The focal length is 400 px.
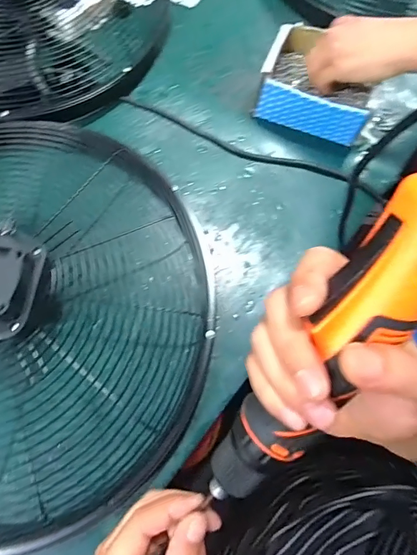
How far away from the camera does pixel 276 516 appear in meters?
0.425

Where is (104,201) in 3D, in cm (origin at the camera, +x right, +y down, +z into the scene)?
(-13.1, -9.5, 47.3)

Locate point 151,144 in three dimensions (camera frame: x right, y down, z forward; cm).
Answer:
(-7.8, -18.0, 50.6)

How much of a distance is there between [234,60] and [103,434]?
0.501 meters

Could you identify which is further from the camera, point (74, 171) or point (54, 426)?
point (74, 171)

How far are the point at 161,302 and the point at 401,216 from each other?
0.298 meters

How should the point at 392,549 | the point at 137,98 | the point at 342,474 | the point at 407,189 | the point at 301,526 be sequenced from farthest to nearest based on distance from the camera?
the point at 137,98 → the point at 342,474 → the point at 301,526 → the point at 392,549 → the point at 407,189

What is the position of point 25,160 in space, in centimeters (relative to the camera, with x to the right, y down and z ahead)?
(-22.8, -14.5, 45.2)

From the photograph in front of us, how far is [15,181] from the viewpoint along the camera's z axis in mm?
440

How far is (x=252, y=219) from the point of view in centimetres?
48.6

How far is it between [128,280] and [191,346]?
0.101 m

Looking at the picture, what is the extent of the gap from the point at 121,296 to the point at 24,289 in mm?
126

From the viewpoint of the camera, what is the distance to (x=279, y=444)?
249mm

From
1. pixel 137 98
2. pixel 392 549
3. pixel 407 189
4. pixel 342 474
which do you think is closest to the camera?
pixel 407 189

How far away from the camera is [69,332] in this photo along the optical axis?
443 mm

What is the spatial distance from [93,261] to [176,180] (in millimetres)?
149

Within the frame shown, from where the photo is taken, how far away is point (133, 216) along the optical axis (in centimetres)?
47.5

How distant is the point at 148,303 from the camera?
0.447 metres

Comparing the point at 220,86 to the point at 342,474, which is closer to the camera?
the point at 342,474

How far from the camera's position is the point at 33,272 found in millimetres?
347

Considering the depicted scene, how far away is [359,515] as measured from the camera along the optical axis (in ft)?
1.330

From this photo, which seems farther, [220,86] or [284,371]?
[220,86]

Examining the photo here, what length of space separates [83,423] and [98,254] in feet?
0.579
